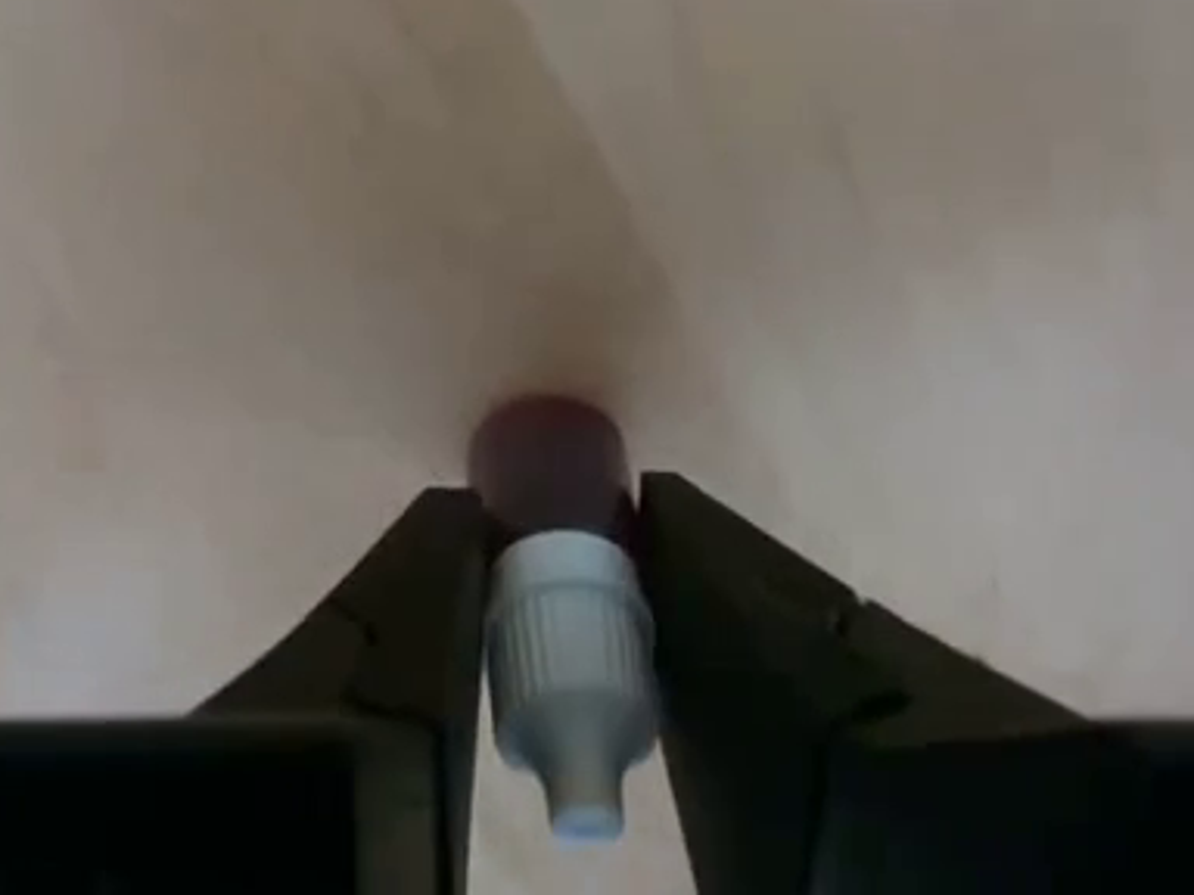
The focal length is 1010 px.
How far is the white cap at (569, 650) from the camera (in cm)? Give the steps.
True size: about 2.4 cm
Edges: (565, 532), (577, 836)
Size in the image = sqrt((577 - 565)^2 + (836 - 532)^2) = 304 px
Distance from the camera = focal length * true size / size in the image = 1010 * 2.4 / 304 = 8.0 cm
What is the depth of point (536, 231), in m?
0.104
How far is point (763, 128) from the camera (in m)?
0.097
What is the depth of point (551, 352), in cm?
11.0
